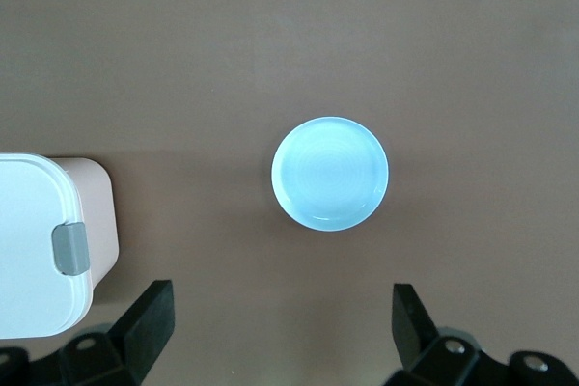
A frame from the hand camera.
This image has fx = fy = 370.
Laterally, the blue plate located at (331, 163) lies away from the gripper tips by 5 cm right.
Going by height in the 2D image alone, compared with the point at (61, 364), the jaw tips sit higher.
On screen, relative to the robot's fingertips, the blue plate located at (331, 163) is higher.
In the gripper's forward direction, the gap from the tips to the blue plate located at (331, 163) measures 44 cm.
